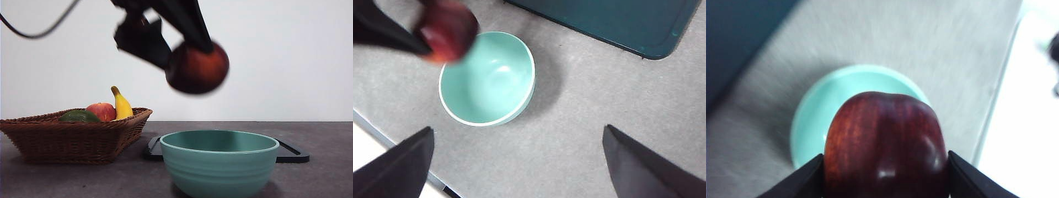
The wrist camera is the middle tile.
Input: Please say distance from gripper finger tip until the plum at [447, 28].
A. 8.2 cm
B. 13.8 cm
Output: B
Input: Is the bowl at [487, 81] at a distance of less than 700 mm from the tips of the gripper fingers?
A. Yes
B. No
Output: A
